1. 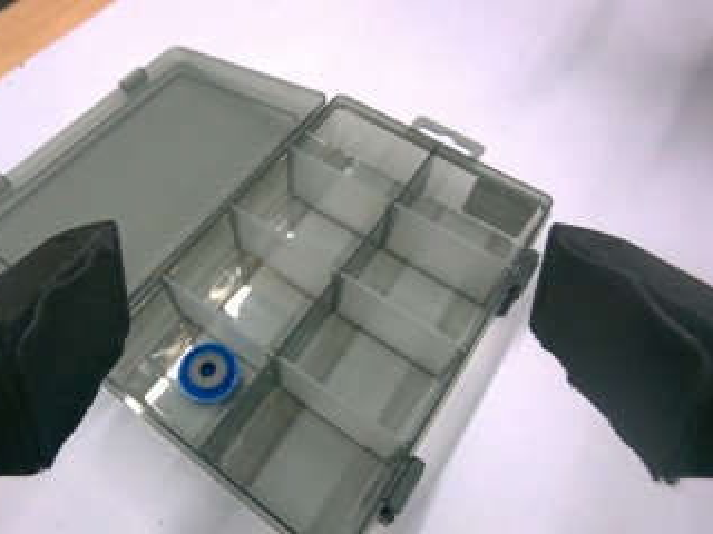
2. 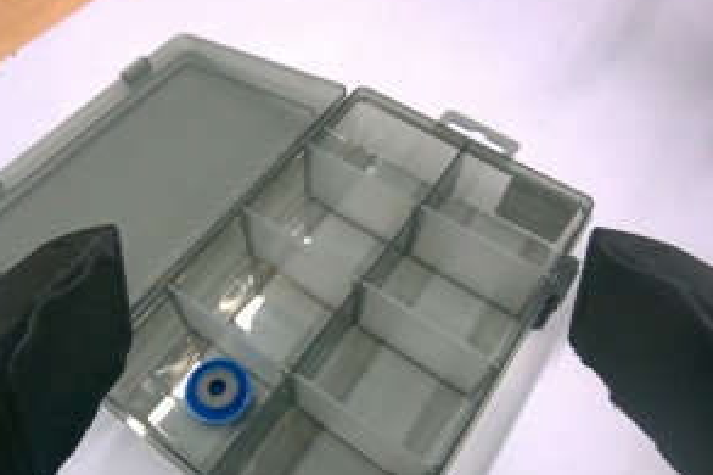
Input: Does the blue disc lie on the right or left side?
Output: left
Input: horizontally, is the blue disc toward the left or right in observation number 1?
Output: left
